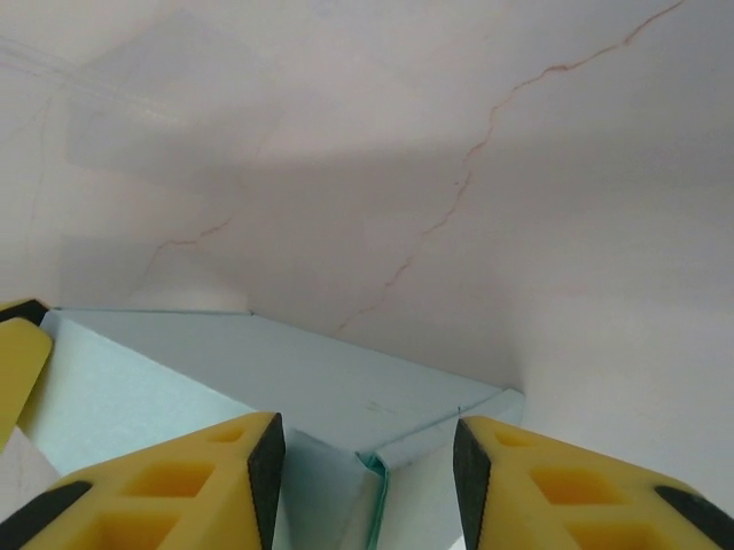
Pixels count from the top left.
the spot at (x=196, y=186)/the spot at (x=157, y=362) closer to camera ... spot at (x=157, y=362)
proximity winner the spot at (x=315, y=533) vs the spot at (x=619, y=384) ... spot at (x=315, y=533)
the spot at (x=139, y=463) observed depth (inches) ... 2.7
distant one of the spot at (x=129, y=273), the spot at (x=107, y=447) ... spot at (x=129, y=273)
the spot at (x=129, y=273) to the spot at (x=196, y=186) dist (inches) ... 3.7
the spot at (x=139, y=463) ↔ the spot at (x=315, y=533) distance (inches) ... 1.4
